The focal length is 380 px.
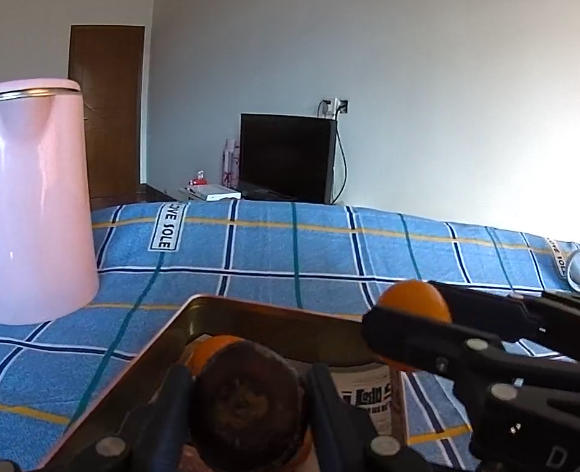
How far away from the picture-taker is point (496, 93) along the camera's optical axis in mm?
1190

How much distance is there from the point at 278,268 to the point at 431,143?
1273mm

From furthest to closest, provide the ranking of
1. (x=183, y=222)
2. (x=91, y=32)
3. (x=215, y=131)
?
(x=91, y=32) > (x=215, y=131) > (x=183, y=222)

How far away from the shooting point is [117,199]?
394.4cm

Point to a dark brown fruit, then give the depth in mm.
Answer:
(247, 406), 96 mm

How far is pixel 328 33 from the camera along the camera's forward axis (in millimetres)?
1789

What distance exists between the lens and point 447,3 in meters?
1.241

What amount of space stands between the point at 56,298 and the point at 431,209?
146.9 centimetres

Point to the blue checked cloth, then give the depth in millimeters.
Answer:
(290, 253), 442 millimeters

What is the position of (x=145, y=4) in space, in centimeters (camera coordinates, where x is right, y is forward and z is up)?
(-160.3, 362.9, 283.1)

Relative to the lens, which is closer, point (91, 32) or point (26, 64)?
point (26, 64)

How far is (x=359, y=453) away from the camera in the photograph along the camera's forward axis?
0.073m

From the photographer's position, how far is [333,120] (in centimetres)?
165.2

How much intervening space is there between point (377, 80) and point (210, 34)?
5.840ft

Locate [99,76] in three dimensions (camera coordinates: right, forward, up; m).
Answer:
(-2.082, 3.598, 1.877)

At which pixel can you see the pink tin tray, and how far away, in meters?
[276,318], 0.264 meters

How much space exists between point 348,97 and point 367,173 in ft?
1.304

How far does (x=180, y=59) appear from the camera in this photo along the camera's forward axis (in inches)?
126.54

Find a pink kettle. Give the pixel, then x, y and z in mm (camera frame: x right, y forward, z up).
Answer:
(29,203), at (-213, 256, 33)

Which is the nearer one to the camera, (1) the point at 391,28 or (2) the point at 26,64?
(1) the point at 391,28

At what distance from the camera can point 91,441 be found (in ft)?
0.442
